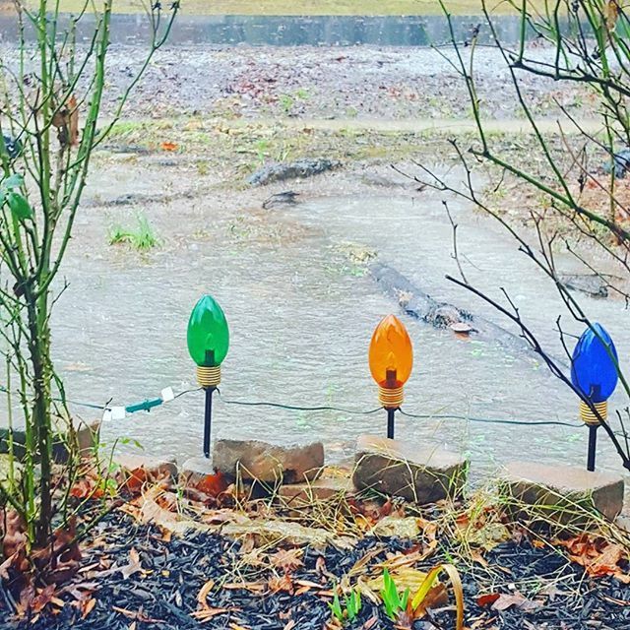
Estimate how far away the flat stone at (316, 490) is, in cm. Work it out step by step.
Edges: (278, 497), (353, 485)
True span ≈ 23.1 cm
Span in pixels = √((353 − 278)² + (497 − 485)²) = 76 px
Focal length ≈ 1070 px
Depth = focal length × true span / span in pixels = 1070 × 23.1 / 76 = 325.2 cm
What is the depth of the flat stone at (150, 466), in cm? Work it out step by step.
Edges: (114, 461), (177, 467)
True span ≈ 20.1 cm
Span in pixels = √((177 − 114)² + (467 − 461)²) = 63 px
Depth = focal length × true span / span in pixels = 1070 × 20.1 / 63 = 341.4 cm
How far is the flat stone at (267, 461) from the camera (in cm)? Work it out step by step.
Edges: (211, 460), (324, 463)
True span ≈ 34.9 cm
Span in pixels = √((324 − 211)² + (463 − 460)²) = 113 px
Depth = focal length × true span / span in pixels = 1070 × 34.9 / 113 = 330.5 cm
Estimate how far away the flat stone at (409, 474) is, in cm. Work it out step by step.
Edges: (354, 459), (465, 482)
True span ≈ 34.2 cm
Span in pixels = √((465 − 354)² + (482 − 459)²) = 113 px
Depth = focal length × true span / span in pixels = 1070 × 34.2 / 113 = 323.8 cm
